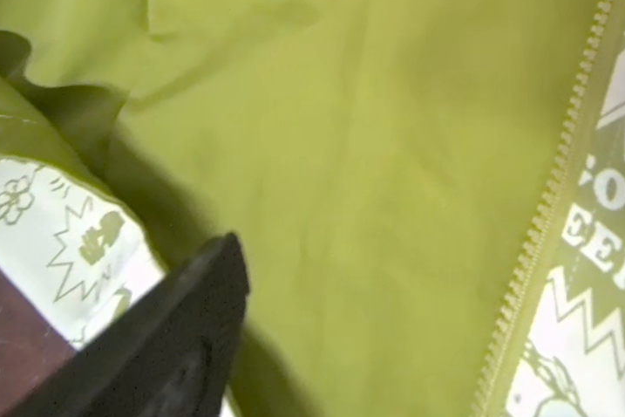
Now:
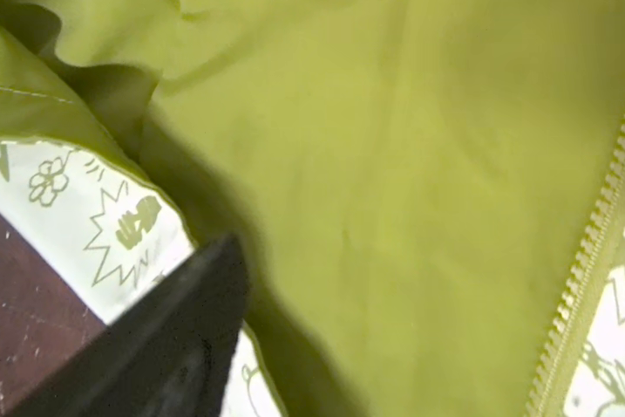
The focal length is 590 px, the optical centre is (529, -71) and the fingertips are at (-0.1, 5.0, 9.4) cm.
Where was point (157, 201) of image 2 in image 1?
[120, 216]
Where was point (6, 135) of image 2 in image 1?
out of view
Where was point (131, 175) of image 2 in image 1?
[95, 191]
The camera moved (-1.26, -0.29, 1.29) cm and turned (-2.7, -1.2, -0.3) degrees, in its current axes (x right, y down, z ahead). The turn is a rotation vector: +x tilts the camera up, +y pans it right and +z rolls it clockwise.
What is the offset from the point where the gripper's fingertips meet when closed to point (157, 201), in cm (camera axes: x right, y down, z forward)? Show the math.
Match in image 1: (120, 216)
Lens distortion: small, but non-square pixels can throw off triangulation
Depth ≈ 18.9 cm
Right of the camera ≈ -11.9 cm
Down from the camera ≈ 8.2 cm
From the fingertips = (right, down, depth) - fingertips = (-11.9, 8.2, 18.9) - (-0.1, 5.0, 9.4) = (-11.8, 3.2, 9.5) cm
Between the fingers? no
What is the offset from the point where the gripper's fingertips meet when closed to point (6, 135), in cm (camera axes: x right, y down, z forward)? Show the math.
Match in image 1: out of view, so can't triangulate
Depth ≈ 18.8 cm
Right of the camera ≈ -16.7 cm
Down from the camera ≈ 6.1 cm
From the fingertips = (right, down, depth) - fingertips = (-16.7, 6.1, 18.8) - (-0.1, 5.0, 9.4) = (-16.6, 1.1, 9.4) cm
Between the fingers? no
